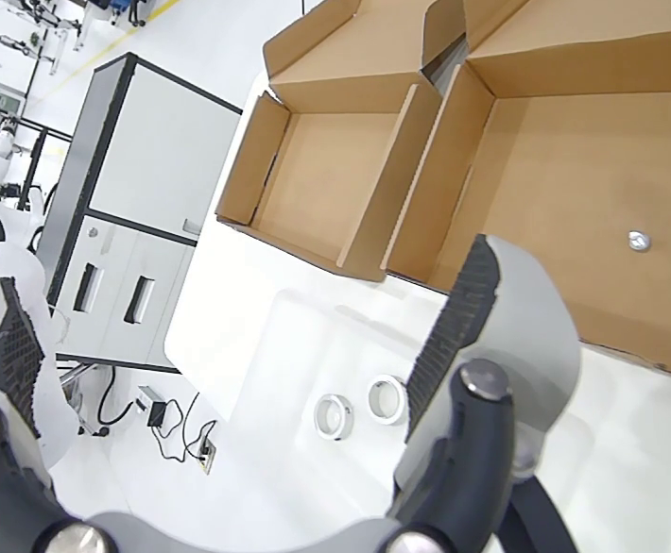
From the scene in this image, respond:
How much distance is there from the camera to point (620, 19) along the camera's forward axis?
0.358 meters

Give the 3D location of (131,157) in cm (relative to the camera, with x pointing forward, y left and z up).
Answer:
(95.7, 46.8, 26.6)

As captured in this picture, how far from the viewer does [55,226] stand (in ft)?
3.264

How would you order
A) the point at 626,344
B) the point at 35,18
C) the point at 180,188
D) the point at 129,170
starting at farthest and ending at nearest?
1. the point at 35,18
2. the point at 180,188
3. the point at 129,170
4. the point at 626,344

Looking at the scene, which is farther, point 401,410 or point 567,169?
point 401,410

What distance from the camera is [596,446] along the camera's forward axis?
1.187 feet

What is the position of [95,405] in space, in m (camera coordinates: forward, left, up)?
(2.877, 1.642, -0.898)

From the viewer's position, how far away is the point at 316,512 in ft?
1.703

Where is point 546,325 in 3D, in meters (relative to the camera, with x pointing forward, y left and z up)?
(0.085, -0.036, -0.009)

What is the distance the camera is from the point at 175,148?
3.366 feet

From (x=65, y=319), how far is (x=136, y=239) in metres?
0.242

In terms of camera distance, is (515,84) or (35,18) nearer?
(515,84)

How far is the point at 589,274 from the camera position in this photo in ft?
1.273

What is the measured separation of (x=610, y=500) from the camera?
1.143 ft

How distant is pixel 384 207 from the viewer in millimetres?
492

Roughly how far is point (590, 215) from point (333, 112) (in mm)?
386

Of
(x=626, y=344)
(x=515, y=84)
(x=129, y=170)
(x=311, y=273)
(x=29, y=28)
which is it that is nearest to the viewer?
(x=626, y=344)

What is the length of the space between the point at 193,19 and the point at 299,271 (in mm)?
3184

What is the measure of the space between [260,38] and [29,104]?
422.3 cm

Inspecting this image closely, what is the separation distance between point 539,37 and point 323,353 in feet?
1.279

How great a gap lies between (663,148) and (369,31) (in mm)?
423

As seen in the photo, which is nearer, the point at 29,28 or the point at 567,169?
the point at 567,169

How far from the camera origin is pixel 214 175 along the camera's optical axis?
1116 millimetres
